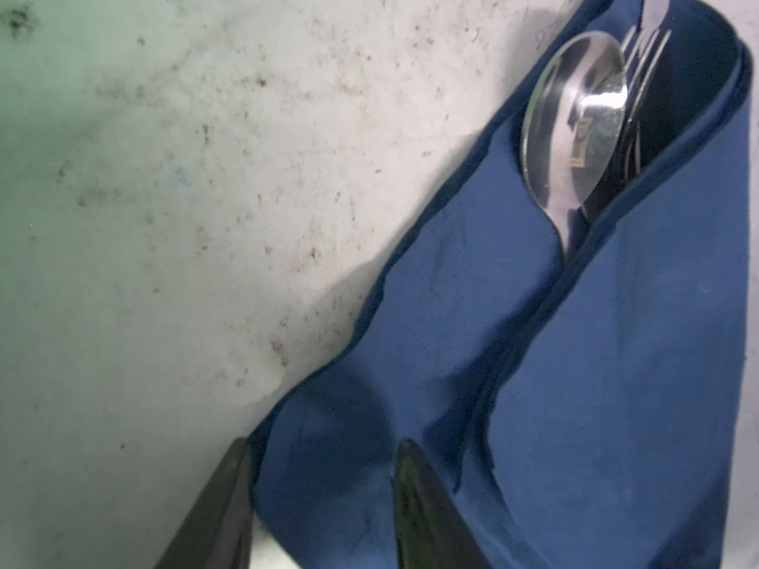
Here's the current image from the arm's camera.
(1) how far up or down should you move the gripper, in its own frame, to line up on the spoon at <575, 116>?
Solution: 6.2 cm up
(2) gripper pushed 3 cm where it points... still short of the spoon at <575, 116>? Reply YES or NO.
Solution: YES
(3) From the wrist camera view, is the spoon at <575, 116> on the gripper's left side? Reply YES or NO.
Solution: NO
